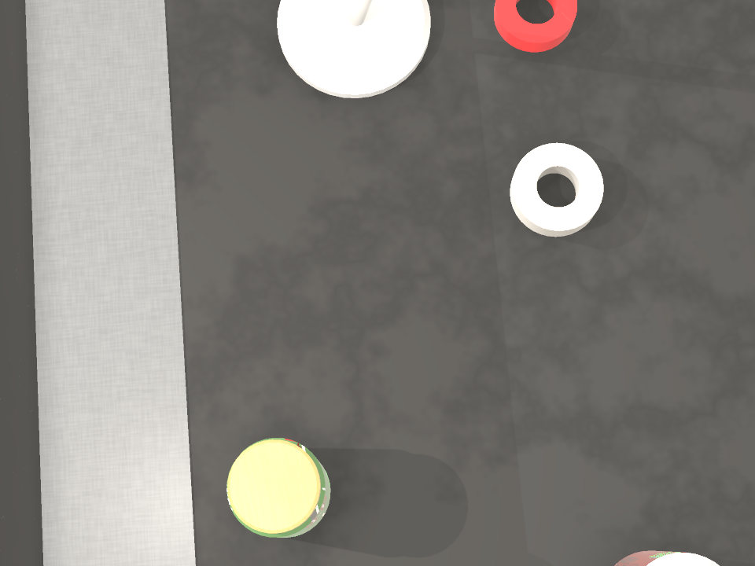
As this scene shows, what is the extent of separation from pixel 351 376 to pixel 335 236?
0.108m

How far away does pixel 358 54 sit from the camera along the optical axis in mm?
971

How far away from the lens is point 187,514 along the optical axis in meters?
1.684

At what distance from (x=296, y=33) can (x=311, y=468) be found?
0.350 metres

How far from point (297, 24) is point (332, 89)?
0.058 m

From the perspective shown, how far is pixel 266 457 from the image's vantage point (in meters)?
0.816

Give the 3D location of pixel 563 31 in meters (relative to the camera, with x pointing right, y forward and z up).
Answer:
(0.143, 0.973, 0.193)

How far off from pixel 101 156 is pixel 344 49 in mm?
888

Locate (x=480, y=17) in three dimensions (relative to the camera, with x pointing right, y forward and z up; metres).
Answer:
(0.081, 0.996, 0.208)

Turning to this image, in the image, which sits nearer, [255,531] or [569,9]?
[255,531]

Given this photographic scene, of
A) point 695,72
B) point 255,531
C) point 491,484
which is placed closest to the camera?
point 255,531

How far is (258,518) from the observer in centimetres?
80.9

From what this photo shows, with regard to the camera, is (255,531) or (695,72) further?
(695,72)

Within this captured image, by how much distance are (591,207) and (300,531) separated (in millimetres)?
322

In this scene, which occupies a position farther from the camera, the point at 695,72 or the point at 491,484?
the point at 695,72

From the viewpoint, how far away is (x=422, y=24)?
0.976 meters

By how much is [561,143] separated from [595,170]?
0.109ft

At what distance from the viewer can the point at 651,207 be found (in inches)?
37.99

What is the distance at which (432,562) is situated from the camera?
914 mm

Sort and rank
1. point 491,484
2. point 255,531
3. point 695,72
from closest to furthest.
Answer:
point 255,531 < point 491,484 < point 695,72

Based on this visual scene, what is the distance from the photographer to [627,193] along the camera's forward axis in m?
0.967

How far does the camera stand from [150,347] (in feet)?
5.671

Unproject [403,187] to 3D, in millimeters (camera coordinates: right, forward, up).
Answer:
(20, 969, 73)
